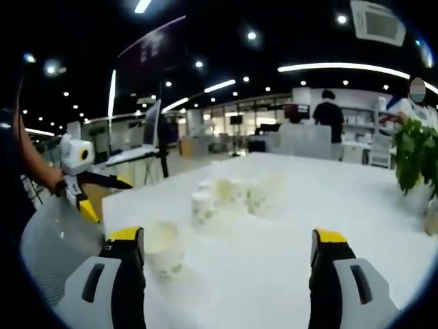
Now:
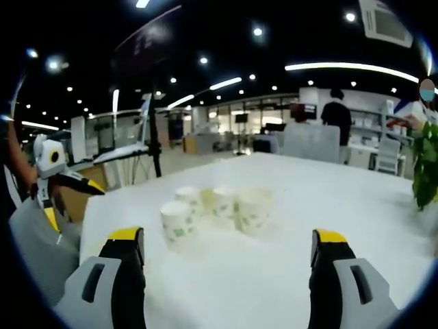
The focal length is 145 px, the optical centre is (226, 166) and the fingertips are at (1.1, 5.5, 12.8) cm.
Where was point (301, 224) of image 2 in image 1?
[300, 218]
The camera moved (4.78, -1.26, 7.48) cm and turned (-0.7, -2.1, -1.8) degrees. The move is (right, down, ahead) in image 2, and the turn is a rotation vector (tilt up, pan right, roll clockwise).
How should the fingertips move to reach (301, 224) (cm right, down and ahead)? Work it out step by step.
In image 1: (300, 218)
Lens distortion: too large to triangulate
Depth by eye ~ 28.1 cm
Right of the camera ~ 17.3 cm
Down from the camera ~ 13.4 cm
From the fingertips = (right, down, depth) - fingertips = (17.3, 13.4, 28.1) - (1.1, 5.5, 12.8) = (16.2, 7.9, 15.3) cm
Would closing now pinch that exact spot? no
